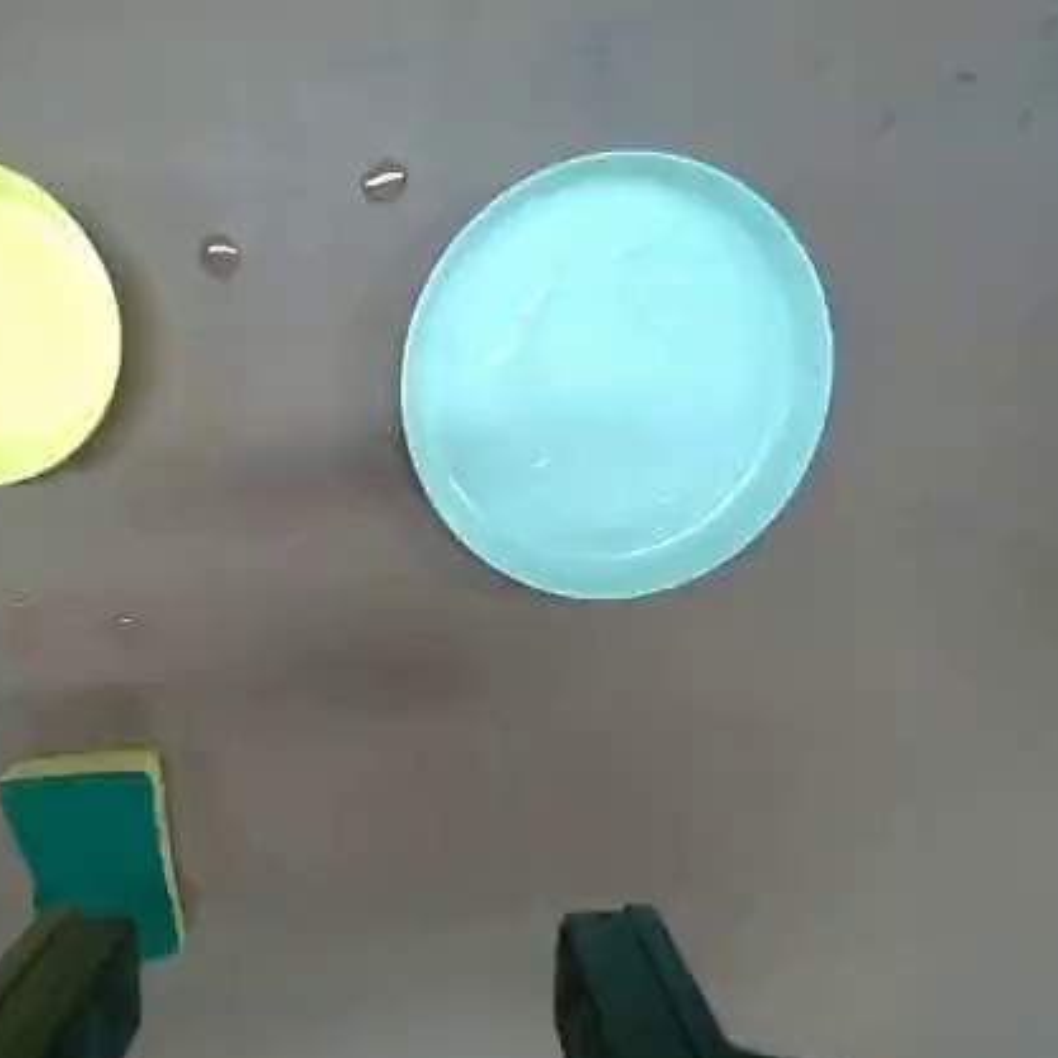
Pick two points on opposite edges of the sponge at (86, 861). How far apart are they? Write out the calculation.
Physical span ≈ 6.5 cm
Edges: (30, 870), (170, 849)
Span in the image = √((170 − 30)² + (870 − 849)²) = 142 px
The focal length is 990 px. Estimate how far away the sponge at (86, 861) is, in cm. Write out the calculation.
Distance from the camera = focal length × physical span ÷ span in the image = 990 × 6.5 ÷ 142 = 45.3 cm
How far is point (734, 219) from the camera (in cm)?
40.0
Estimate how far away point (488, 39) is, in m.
0.38
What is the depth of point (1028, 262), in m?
0.42
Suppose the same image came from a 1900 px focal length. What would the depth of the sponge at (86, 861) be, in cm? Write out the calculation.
Distance from the camera = focal length × physical span ÷ span in the image = 1900 × 6.5 ÷ 142 = 87.0 cm
